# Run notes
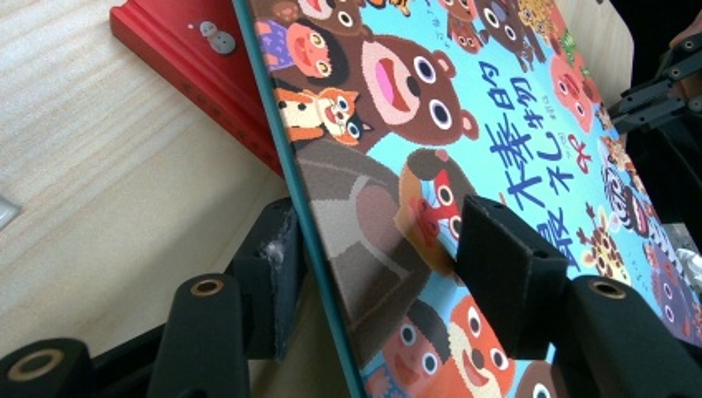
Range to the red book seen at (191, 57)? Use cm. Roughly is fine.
12 cm.
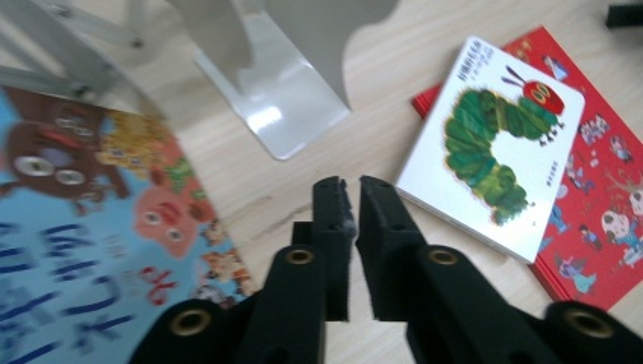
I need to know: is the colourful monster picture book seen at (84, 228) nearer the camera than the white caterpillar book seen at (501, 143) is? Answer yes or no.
Yes.
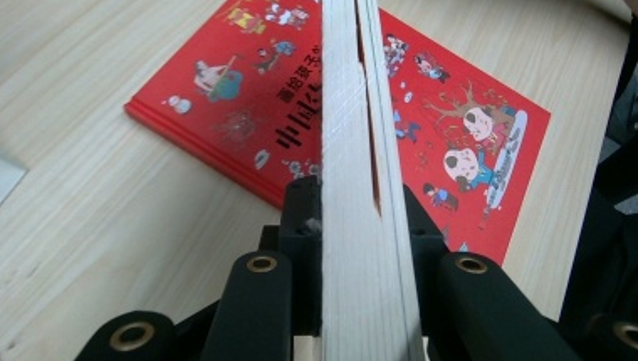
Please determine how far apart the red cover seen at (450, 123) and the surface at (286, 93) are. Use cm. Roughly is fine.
12 cm.
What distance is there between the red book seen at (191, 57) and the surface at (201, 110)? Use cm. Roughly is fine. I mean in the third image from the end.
2 cm.
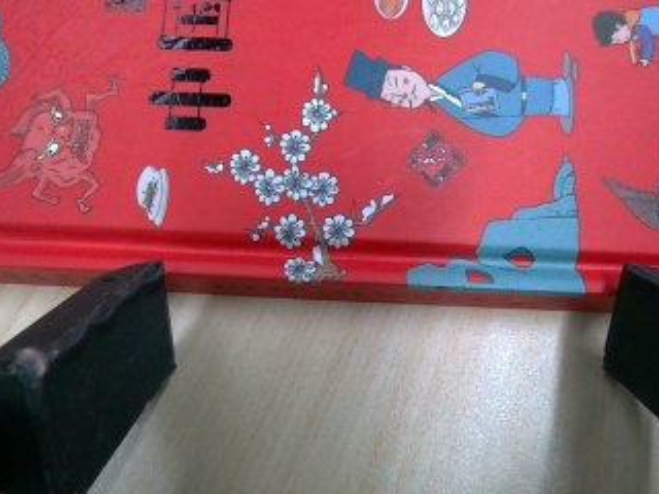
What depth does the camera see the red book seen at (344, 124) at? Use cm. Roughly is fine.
9 cm.
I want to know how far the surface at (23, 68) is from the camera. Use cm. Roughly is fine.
10 cm.
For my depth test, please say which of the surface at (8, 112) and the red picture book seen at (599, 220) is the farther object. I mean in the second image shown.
The red picture book seen at (599, 220).
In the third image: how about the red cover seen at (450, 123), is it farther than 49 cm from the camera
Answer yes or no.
No.
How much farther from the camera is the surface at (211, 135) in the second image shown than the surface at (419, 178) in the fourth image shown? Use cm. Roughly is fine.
20 cm.
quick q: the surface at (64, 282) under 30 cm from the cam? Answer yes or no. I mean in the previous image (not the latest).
Yes.
